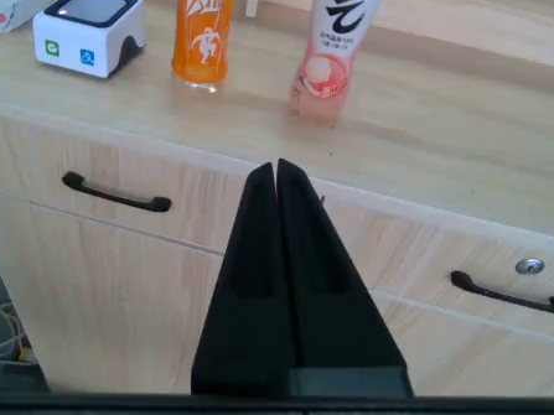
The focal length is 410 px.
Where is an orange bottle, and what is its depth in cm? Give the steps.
Position in the image: (205, 25)
Edges: (176, 27), (229, 31)
Size in pixels = sqrt((229 - 176)**2 + (31 - 27)**2) = 53 px
Physical size ~ 5.9 cm
Depth = focal length * physical size / size in pixels = 410 * 5.9 / 53 = 45.6 cm
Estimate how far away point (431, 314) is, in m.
0.504
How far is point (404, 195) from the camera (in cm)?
42.3
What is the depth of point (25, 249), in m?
0.561
